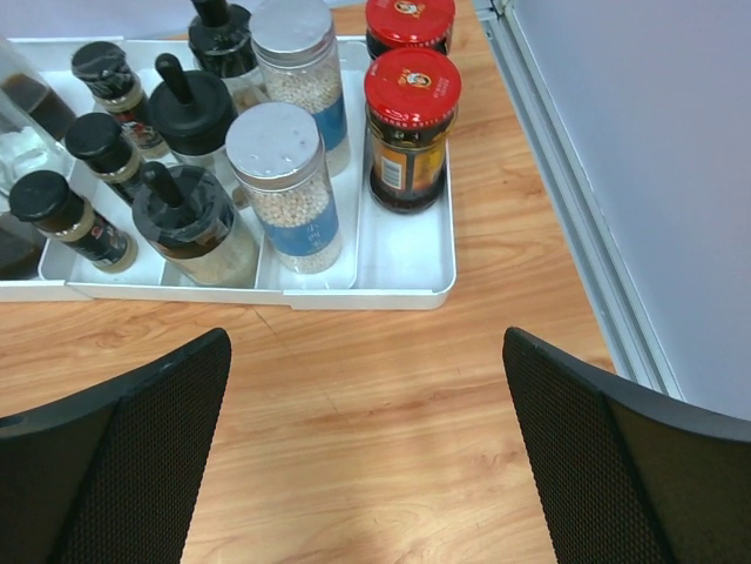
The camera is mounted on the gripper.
which of the red-lidded dark jar at pixel column 400, row 24 and the tray does the camera see from farther away
Use a full sentence. Of the pair the red-lidded dark jar at pixel column 400, row 24 and the tray, the one farther out is the tray.
Find the true width of the silver-lidded jar at pixel column 275, row 141. Use inches. Use a full sentence. A gripper closing on the silver-lidded jar at pixel column 275, row 141 needs an opening of about 2.1 inches.
If I drew a straight line from the red-lidded dark jar at pixel column 400, row 24 to the tray at pixel column 397, row 261, how long would it be (inches)? Use a full sentence. Between the red-lidded dark jar at pixel column 400, row 24 and the tray at pixel column 397, row 261, the distance is 7.3 inches.
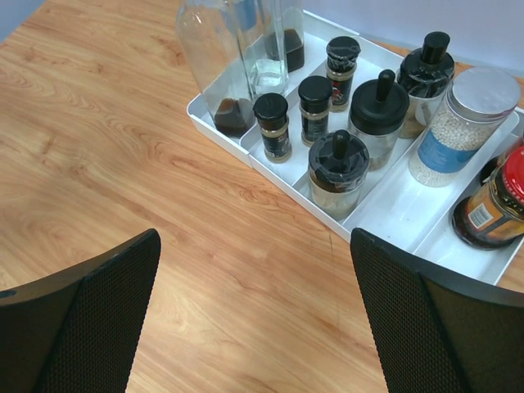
which of the tray and the jar at pixel column 483, row 96 does the camera see from farther away
Use a full sentence. Of the pair the tray and the jar at pixel column 483, row 96, the one farther out is the tray.
Find the true width of the jar at pixel column 483, row 96. Use inches. Use a full sentence. A gripper closing on the jar at pixel column 483, row 96 needs an opening of about 2.3 inches.
If I drew a straight line from the tray at pixel column 404, row 212 to the jar at pixel column 483, row 96, how long would it be (inches)? Use a full sentence. Between the tray at pixel column 404, row 212 and the jar at pixel column 483, row 96, the distance is 6.5 inches.
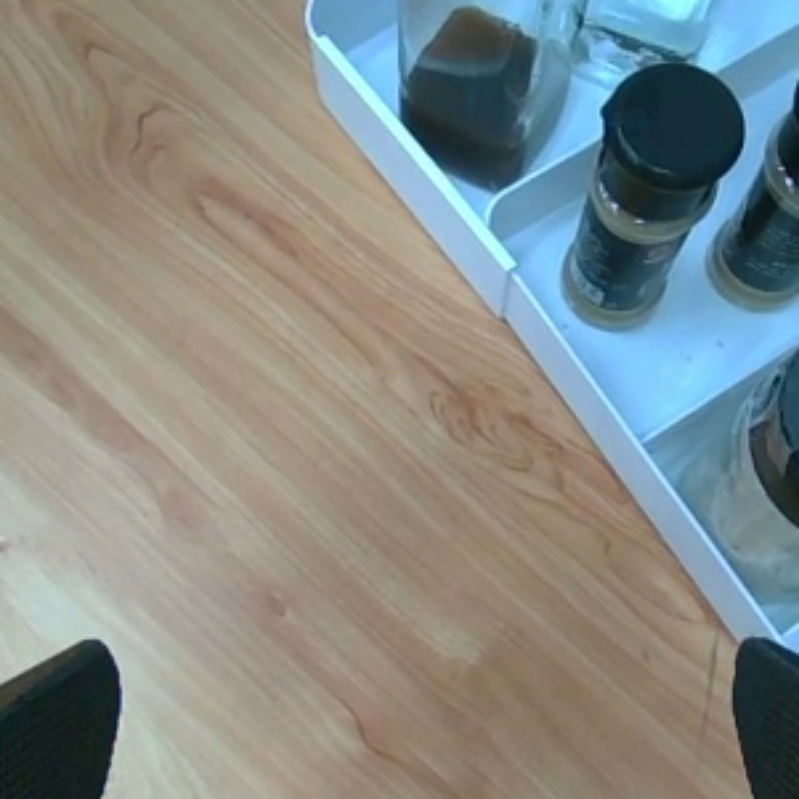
Find the true width of the black-capped bottle at pixel column 672, row 142. Use inches. Use a full sentence. A gripper closing on the black-capped bottle at pixel column 672, row 142 needs an opening of about 1.4 inches.
